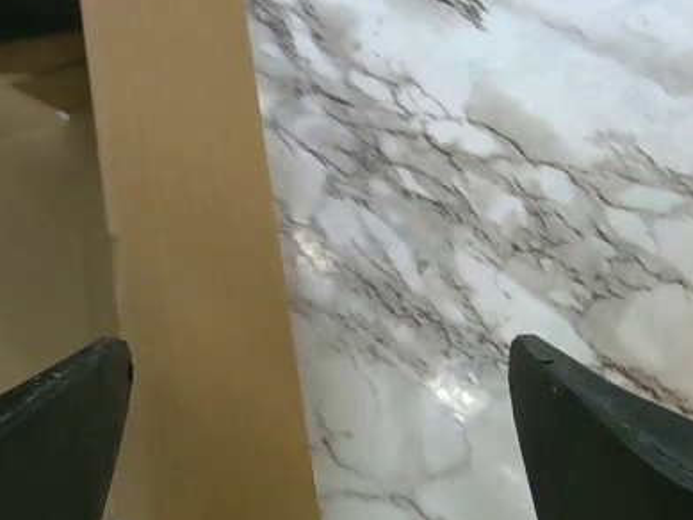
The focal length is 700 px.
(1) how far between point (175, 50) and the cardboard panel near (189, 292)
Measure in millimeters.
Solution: The distance is about 73 mm.
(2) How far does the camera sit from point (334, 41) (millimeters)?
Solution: It's roughly 328 mm from the lens.
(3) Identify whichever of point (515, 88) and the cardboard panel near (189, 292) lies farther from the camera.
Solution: That would be point (515, 88).
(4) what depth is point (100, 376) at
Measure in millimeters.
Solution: Roughly 133 mm from the viewpoint.
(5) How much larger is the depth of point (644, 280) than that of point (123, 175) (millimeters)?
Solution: My estimate is 123 mm.
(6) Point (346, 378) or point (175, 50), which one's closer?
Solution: It's point (175, 50).
